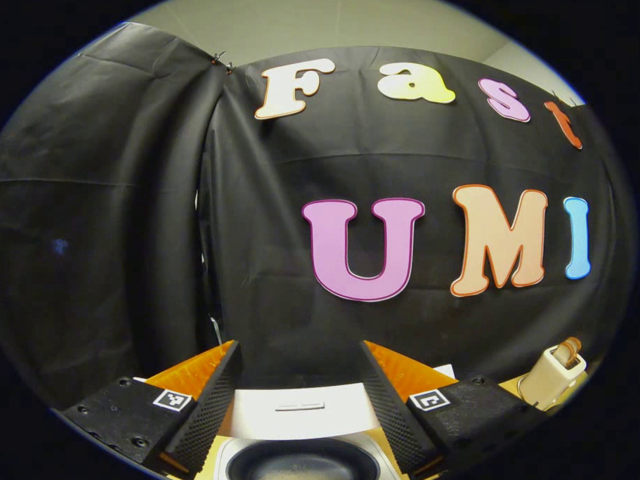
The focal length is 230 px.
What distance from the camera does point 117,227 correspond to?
327 mm

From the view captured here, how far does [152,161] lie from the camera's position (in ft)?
1.377

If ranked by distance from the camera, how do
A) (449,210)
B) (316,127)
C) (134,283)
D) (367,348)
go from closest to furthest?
(367,348) < (134,283) < (449,210) < (316,127)

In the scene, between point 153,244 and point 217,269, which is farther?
point 217,269

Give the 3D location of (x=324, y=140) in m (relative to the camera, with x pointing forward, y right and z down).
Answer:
(0.570, 0.017, -0.315)

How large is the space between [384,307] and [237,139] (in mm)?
707

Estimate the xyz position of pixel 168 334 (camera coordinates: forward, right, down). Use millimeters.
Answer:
(434, -387, 278)

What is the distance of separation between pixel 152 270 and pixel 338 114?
2.254ft

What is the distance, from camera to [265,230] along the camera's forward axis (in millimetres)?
608

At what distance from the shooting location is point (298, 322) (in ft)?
1.914

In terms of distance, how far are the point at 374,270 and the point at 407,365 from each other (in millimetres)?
454

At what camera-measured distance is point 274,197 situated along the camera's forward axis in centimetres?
60.2

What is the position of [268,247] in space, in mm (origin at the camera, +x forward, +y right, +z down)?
(603, -140, 24)

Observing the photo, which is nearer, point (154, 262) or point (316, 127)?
point (154, 262)

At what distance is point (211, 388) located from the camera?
0.246 feet

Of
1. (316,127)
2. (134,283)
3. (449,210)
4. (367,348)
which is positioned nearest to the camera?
(367,348)

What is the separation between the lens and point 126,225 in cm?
35.4

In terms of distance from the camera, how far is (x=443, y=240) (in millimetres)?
480

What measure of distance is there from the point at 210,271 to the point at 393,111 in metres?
0.743

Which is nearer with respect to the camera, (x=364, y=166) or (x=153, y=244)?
(x=153, y=244)

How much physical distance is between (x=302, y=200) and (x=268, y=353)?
20.70 inches

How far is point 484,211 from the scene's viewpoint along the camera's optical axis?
43.1cm

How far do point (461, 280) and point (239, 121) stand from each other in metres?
0.842
